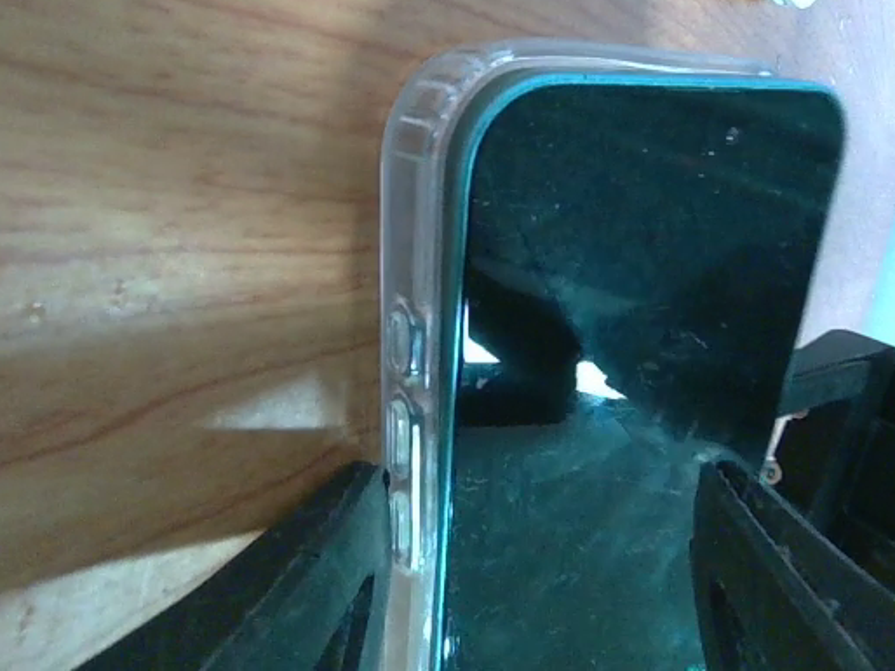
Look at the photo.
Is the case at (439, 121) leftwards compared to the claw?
yes
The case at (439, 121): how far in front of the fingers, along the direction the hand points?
0.2in
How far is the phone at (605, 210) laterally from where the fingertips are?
right 0.3in
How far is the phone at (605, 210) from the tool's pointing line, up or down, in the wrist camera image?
up 1.6in
